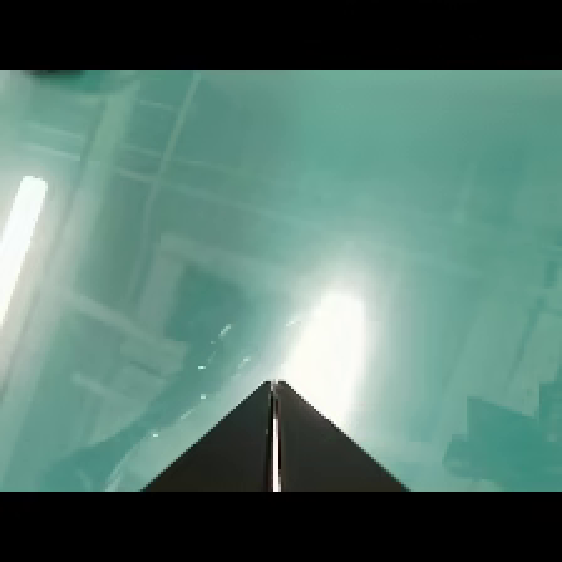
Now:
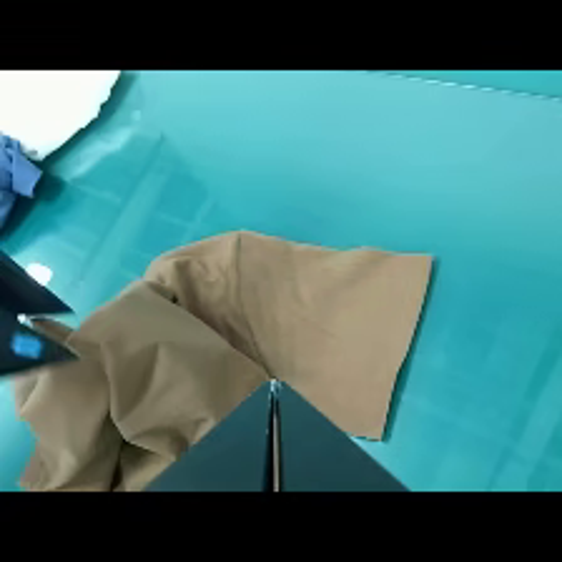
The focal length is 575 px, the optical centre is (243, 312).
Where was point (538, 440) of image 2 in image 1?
[533, 346]
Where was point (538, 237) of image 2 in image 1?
out of view
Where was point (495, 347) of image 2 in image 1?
[470, 223]
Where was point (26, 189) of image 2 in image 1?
out of view
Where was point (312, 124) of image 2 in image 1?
out of view
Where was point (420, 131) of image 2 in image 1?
out of view
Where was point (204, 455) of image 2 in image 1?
on the gripper
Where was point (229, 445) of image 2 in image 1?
on the gripper
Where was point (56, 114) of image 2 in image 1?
out of view
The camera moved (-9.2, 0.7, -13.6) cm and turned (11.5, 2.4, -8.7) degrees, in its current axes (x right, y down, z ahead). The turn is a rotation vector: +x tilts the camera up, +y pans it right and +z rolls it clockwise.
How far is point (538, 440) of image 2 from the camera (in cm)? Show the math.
In image 1: (533, 346)
Lens distortion: small
With the camera's turn undone = (533, 346) rotated by (-11.5, -2.4, 8.7) degrees = (497, 506)
Disparity in y = 506 - 440 = 66 px
Pixels from centre = 506 - 312 = 194 px
Depth = (focal length * move down - pixels from centre * move ahead) / disparity = (575 * 0.7 - 194 * (-13.6)) / 66 = (402.5 - (-2638.4)) / 66 = 3040.9 / 66 = 46.1 cm
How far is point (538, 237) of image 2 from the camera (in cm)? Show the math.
In image 1: out of view, so can't triangulate
Depth ~ 52.6 cm
